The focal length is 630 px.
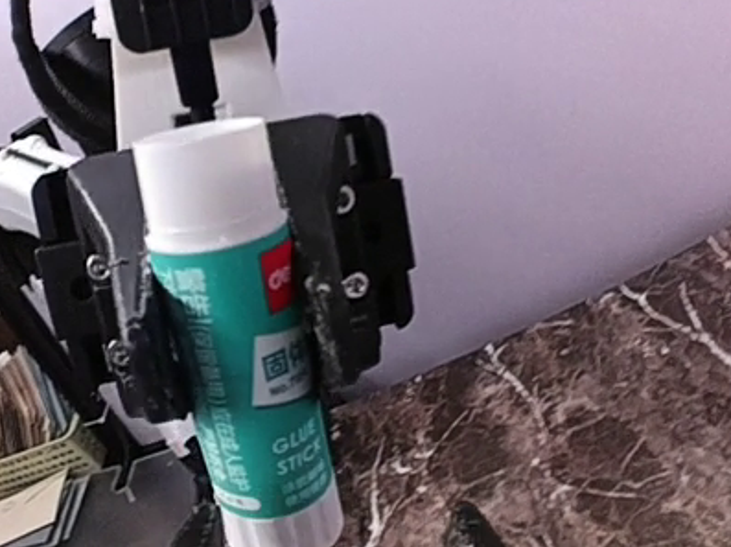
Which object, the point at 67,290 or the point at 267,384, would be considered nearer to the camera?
the point at 267,384

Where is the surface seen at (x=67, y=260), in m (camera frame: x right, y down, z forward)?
(-0.080, -0.002, 0.158)

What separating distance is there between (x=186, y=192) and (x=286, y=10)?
0.526 metres

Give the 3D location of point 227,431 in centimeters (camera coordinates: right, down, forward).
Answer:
(-2.2, 2.6, 10.1)

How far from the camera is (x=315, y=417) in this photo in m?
0.108

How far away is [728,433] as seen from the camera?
1.440ft

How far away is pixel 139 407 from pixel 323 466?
37 mm

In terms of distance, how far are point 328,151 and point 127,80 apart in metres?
0.075

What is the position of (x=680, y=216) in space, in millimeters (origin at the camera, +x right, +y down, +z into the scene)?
(367, -59, 672)

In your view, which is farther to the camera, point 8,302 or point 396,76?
point 8,302

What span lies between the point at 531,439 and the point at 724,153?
1.316 feet

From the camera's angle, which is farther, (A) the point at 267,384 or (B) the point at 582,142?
(B) the point at 582,142

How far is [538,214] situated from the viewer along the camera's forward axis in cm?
66.1

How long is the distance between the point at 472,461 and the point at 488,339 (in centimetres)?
20.4

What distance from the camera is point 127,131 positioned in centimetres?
17.1

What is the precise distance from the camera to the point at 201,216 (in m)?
0.089

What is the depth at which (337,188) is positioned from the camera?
0.126m

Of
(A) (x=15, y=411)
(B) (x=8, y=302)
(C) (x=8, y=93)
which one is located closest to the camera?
(C) (x=8, y=93)

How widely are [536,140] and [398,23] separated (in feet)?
0.613

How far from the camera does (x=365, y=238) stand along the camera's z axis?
0.603 ft

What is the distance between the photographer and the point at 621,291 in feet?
2.117

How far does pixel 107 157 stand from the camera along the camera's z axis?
0.140 meters

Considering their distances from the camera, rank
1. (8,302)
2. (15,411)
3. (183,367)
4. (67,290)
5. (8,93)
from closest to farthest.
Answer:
1. (183,367)
2. (67,290)
3. (8,93)
4. (8,302)
5. (15,411)
